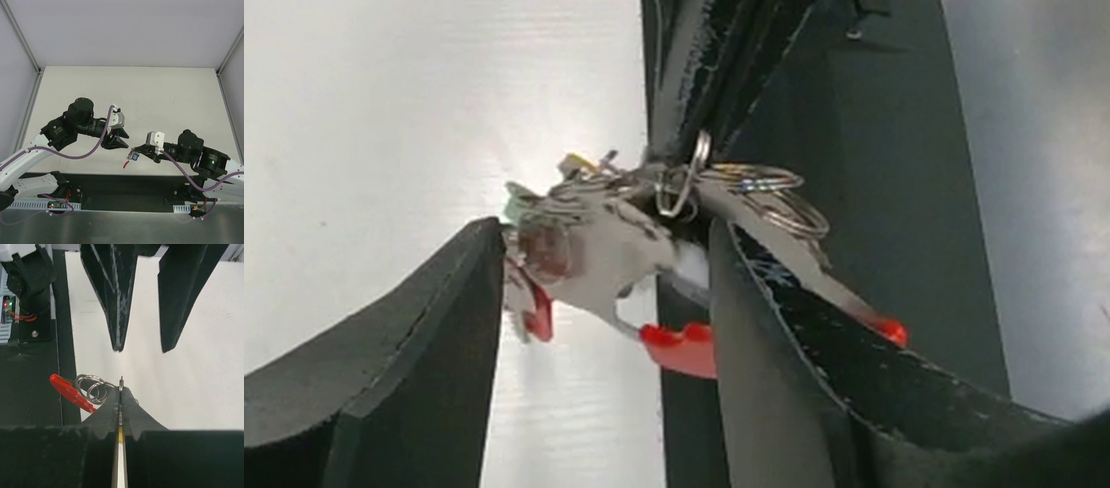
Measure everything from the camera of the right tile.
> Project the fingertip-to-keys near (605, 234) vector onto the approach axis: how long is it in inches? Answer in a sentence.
Along the gripper's pointing direction, the keys near (605, 234) lie ahead of the fingertips by 1.2 inches.
